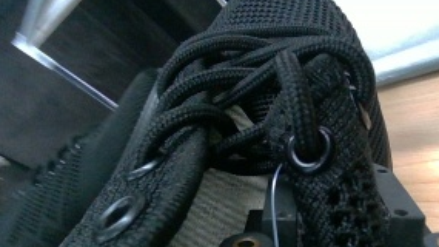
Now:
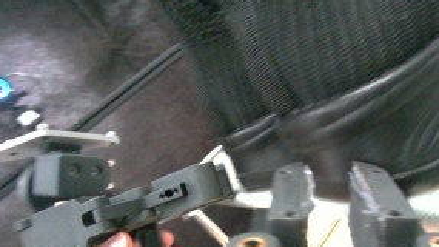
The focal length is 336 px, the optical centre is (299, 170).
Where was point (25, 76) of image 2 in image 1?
out of view
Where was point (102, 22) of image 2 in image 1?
out of view
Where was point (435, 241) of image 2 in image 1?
on the gripper
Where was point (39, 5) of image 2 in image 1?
out of view
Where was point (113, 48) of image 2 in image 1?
out of view
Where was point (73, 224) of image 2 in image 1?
out of view
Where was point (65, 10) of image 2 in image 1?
out of view
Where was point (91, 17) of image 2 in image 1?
out of view
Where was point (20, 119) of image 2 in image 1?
out of view
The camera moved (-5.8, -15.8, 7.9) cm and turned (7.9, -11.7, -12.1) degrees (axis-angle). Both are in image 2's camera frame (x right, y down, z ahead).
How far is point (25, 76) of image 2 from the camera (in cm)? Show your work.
Match in image 1: out of view, so can't triangulate
Depth by eye ≈ 96.0 cm
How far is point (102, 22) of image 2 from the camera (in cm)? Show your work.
Match in image 1: out of view, so can't triangulate
Depth by eye ≈ 107.3 cm
